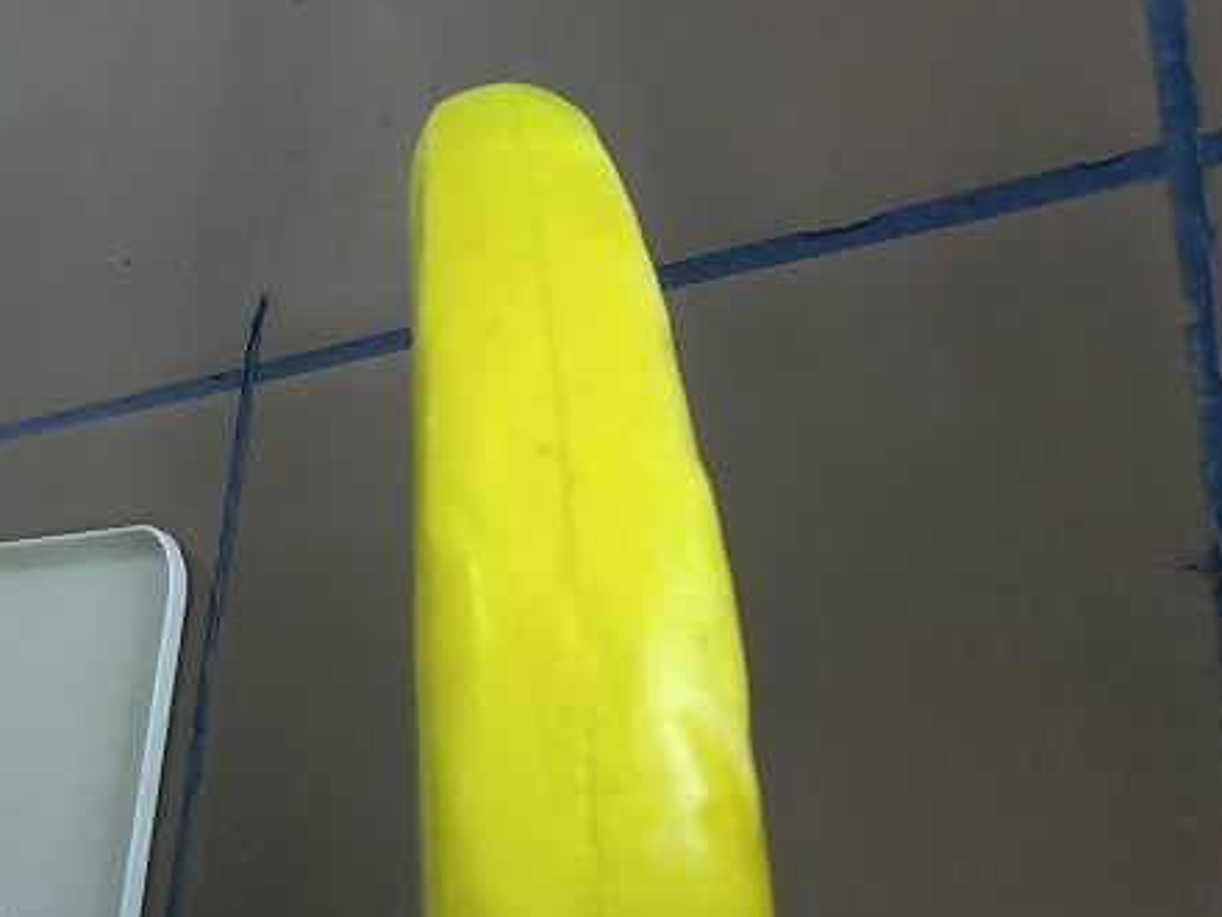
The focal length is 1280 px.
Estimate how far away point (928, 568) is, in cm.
36.0
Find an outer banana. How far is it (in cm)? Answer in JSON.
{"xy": [590, 793], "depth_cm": 10.1}
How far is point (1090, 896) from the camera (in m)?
0.31
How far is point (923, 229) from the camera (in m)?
0.39
